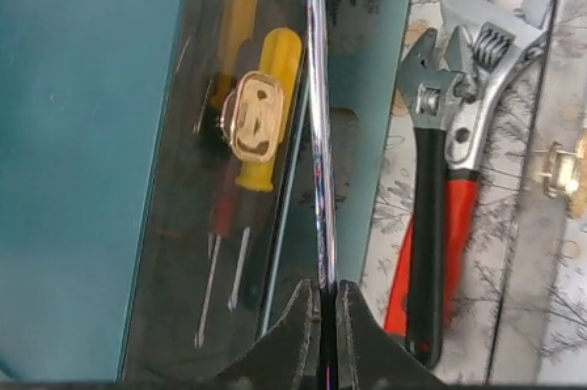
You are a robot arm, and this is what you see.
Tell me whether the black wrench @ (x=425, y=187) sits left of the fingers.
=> no
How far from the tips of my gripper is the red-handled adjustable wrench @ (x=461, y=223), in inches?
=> approximately 5.8in
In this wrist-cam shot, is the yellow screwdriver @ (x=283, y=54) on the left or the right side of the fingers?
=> left
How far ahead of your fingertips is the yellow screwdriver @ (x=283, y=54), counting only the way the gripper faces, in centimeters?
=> approximately 14.5cm
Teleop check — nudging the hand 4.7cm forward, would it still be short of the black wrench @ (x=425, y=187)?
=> yes
